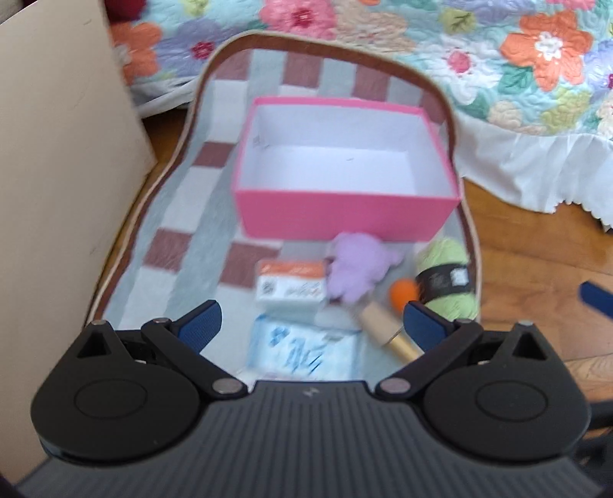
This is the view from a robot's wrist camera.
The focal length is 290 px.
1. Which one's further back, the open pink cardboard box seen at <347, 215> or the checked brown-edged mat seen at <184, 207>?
The checked brown-edged mat is further.
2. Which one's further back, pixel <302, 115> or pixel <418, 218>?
Pixel <302, 115> is further.
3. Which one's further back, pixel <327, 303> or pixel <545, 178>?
Pixel <545, 178> is further.
